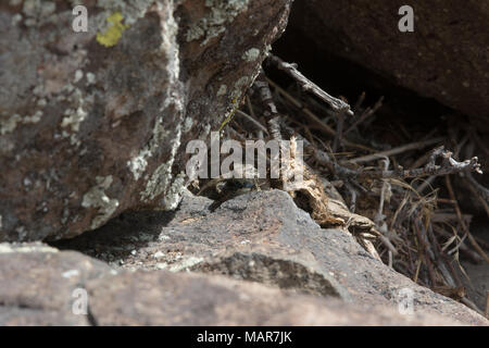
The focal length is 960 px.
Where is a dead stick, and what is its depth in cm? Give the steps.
Pixel: (397, 150)
Opposite edges: (349, 161), (443, 138)
Apparent size = √((443 - 349)² + (161 - 138)²) = 97 px
Actual size ≈ 9.6 cm
Depth = focal length × actual size / apparent size = 960 × 9.6 / 97 = 95.0 cm
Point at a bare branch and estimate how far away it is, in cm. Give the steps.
Pixel: (310, 85)
Opposite edges: (268, 57), (352, 114)
Apparent size = √((352 - 268)² + (114 - 57)²) = 102 px
Actual size ≈ 8.1 cm
Depth = focal length × actual size / apparent size = 960 × 8.1 / 102 = 76.2 cm
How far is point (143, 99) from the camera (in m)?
0.573
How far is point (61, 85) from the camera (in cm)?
54.4
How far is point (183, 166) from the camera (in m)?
0.656
